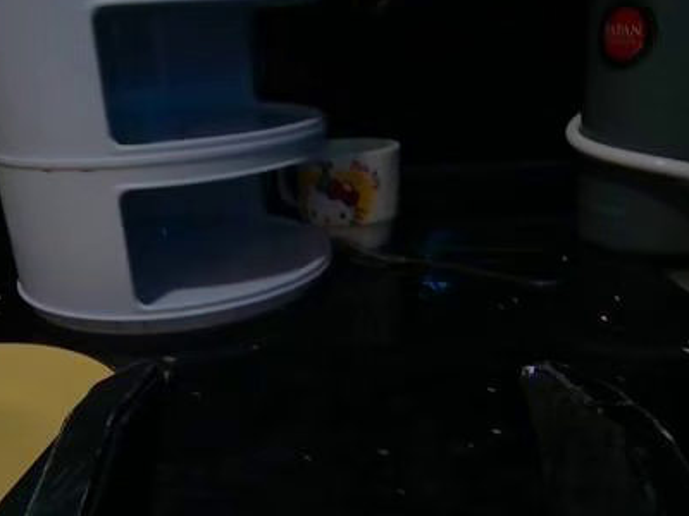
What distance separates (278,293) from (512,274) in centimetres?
17.1

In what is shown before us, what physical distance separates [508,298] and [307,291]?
0.14 m

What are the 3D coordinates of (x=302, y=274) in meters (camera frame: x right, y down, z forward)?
(-0.029, 0.011, 0.475)

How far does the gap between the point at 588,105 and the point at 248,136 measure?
26.9 centimetres

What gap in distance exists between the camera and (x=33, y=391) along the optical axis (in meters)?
0.35

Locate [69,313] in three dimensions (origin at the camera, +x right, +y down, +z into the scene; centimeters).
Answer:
(-17.5, 3.5, 43.3)

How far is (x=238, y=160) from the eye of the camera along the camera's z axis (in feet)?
1.37

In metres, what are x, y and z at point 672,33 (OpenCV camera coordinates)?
(0.212, -0.146, 0.479)

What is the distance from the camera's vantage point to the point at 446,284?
49.4 cm

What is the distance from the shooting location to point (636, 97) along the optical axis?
1.648ft

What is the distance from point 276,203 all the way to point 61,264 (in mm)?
231

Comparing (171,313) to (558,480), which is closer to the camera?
(558,480)

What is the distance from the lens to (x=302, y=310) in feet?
1.51

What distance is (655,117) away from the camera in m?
0.50

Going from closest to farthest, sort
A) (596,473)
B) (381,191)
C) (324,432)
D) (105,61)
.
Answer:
(596,473) → (324,432) → (105,61) → (381,191)

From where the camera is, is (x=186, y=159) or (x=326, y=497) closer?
(x=326, y=497)

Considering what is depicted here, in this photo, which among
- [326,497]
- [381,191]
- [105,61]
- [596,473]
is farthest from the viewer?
[381,191]

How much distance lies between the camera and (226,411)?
1.123 feet

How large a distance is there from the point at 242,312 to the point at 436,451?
0.603 ft

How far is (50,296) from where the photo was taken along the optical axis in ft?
1.45

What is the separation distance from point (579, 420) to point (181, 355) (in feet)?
1.10

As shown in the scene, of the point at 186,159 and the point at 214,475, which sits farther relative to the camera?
the point at 186,159

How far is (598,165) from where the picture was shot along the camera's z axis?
0.54 m
